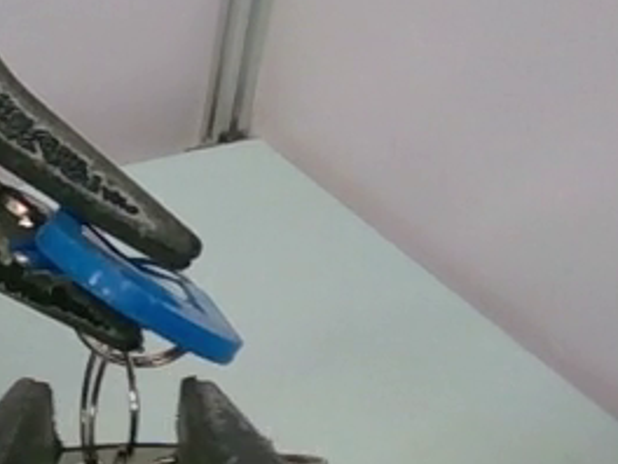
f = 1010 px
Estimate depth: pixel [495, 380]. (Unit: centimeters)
approx. 66.5cm
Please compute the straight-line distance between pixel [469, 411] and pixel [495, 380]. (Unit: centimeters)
approx. 3.8cm
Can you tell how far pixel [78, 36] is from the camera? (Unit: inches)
approx. 31.4in
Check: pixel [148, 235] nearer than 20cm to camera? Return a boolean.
true
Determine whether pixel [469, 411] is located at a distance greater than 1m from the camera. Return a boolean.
false
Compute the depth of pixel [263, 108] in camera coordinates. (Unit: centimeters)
approx. 89.6cm
